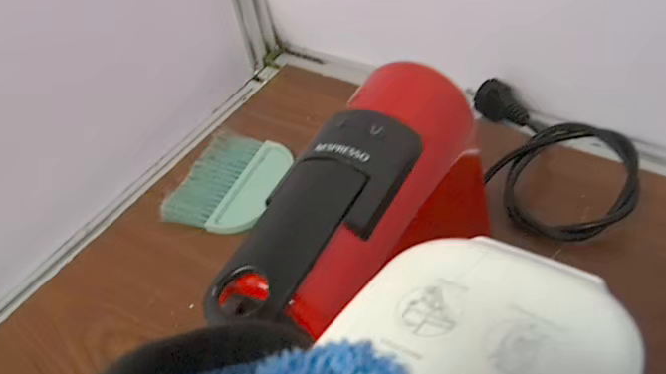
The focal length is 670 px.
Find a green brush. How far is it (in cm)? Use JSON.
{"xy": [221, 198], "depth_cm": 68.4}
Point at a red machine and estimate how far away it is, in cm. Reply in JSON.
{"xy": [380, 189], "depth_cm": 34.5}
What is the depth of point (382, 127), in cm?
36.7
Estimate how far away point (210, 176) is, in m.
0.712
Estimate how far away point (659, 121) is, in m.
0.562
